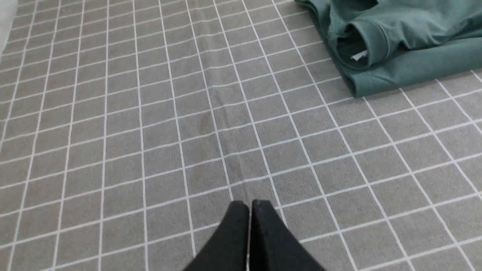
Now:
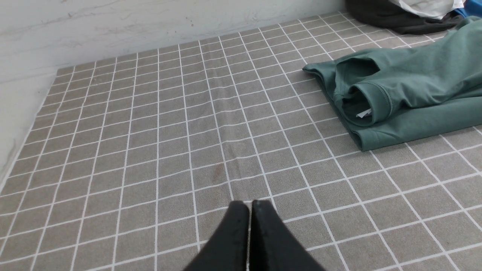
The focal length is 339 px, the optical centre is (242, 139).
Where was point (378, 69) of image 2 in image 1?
[376, 2]
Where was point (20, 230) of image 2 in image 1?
[1, 184]
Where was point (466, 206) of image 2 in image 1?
[457, 157]
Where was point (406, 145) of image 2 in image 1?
[400, 91]
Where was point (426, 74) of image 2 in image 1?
[428, 9]
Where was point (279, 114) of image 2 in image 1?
[268, 55]
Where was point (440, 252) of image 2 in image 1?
[427, 205]
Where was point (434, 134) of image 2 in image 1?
[430, 79]
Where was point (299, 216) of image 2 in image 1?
[289, 168]
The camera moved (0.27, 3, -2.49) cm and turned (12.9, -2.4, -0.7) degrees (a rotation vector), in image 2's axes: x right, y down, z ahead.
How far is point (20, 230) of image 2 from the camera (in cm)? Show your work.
In image 1: (1, 184)
Lens distortion: small
Corrected for the turn = (1, 184) rotated by (-12.9, 2.4, 0.7) degrees = (8, 260)
Parallax in y = 260 - 230 = 30 px
Pixels from centre = 260 - 139 = 121 px
Depth = (focal length × move down - pixels from centre × move ahead) / parallax = (339 × 3 - 121 × (-2.49)) / 30 = (1017 - (-301.29)) / 30 = 1318.29 / 30 = 43.9 cm
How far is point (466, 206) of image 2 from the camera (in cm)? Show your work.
In image 1: (457, 157)
Lens distortion: small
Corrected for the turn = (457, 157) rotated by (-12.9, 2.4, 0.7) degrees = (486, 240)
Parallax in y = 240 - 206 = 34 px
Pixels from centre = 240 - 139 = 101 px
Depth = (focal length × move down - pixels from centre × move ahead) / parallax = (339 × 3 - 101 × (-2.49)) / 34 = (1017 - (-251.49)) / 34 = 1268.49 / 34 = 37.3 cm
